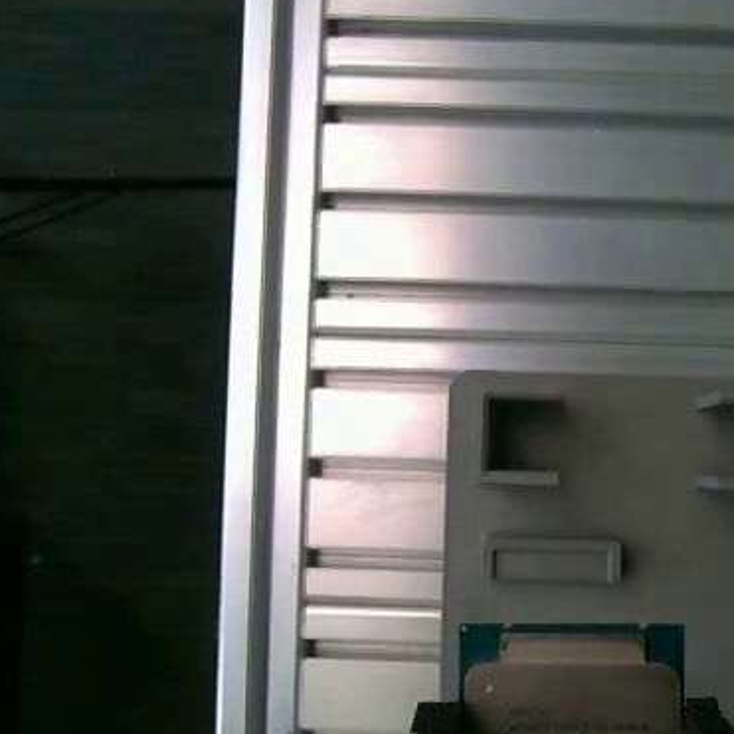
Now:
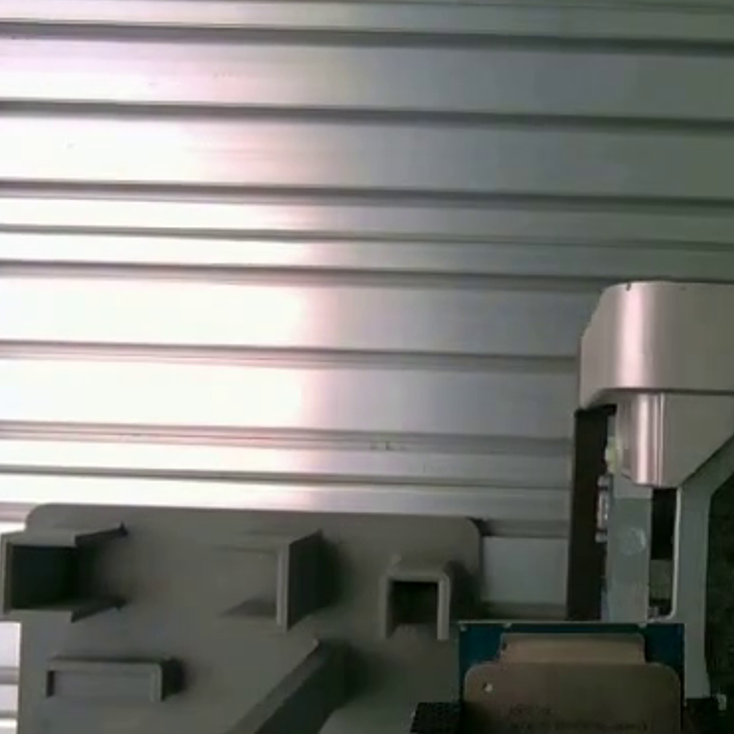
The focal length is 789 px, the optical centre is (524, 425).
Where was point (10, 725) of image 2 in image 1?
[431, 614]
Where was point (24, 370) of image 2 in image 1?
[439, 227]
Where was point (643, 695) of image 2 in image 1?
moved
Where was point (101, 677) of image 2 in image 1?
[552, 556]
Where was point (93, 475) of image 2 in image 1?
[518, 341]
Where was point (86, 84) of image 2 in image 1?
out of view
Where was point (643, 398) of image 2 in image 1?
out of view
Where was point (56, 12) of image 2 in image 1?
out of view
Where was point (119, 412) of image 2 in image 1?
[546, 272]
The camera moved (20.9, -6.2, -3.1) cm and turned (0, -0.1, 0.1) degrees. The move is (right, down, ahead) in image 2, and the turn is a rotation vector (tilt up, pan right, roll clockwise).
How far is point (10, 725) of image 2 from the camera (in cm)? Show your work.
In image 1: (431, 614)
Lens distortion: too large to triangulate
Depth ≈ 37.9 cm
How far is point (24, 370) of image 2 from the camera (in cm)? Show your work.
In image 1: (439, 227)
Lens distortion: small
Without the rotation = (439, 227) rotated by (0, 0.1, -0.1) degrees = (440, 227)
Disparity in x = 440 - 24 = 416 px
Pixels from centre = 440 - 524 = -84 px
Depth = (focal length * move right - pixels from centre * move ahead) / disparity = (789 * 20.9 - (-84) * (-3.1)) / 416 = (16490.1 - 260.4) / 416 = 16229.7 / 416 = 39.0 cm
